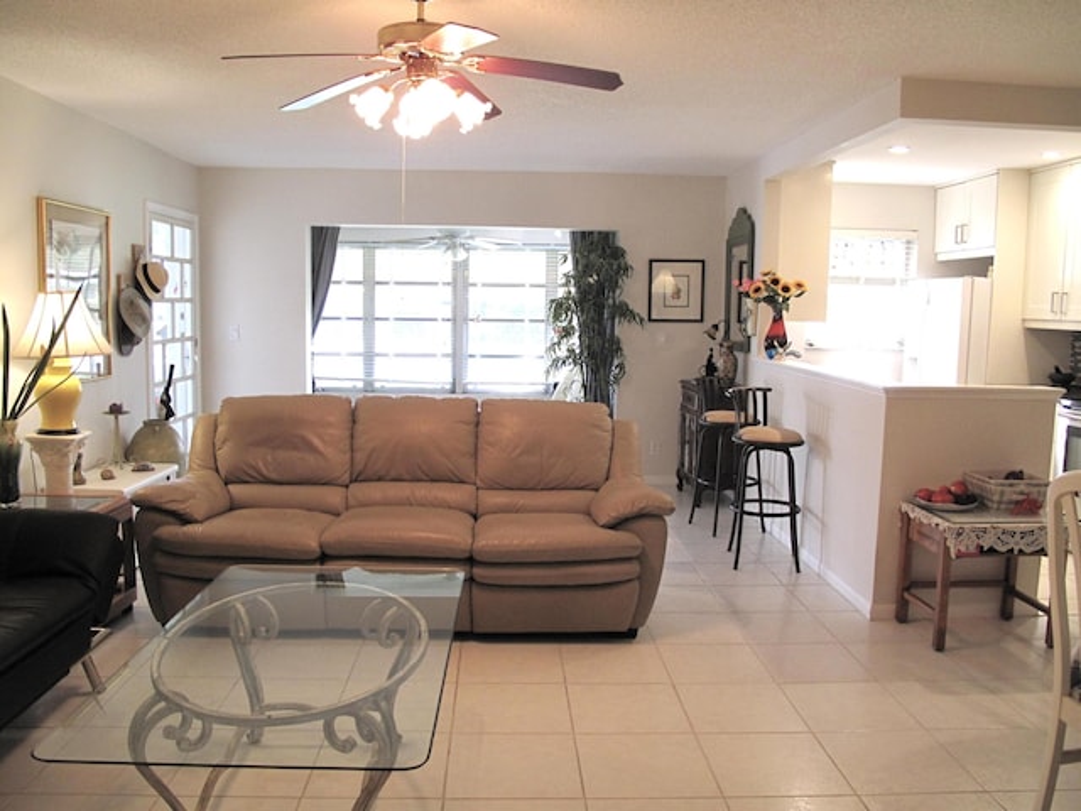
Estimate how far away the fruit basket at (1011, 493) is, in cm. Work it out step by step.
Edges: (965, 484), (1048, 483)
True size ≈ 35.5 cm
Size in pixels = √((1048 - 965)² + (484 - 483)²) = 83 px
Focal length ≈ 880 px
Depth = focal length · true size / size in pixels = 880 · 35.5 / 83 = 376.4 cm
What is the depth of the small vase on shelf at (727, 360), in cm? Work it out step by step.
Edges: (727, 340), (728, 383)
True size ≈ 30.8 cm
Size in pixels = √((728 - 727)² + (383 - 340)²) = 43 px
Depth = focal length · true size / size in pixels = 880 · 30.8 / 43 = 630.3 cm
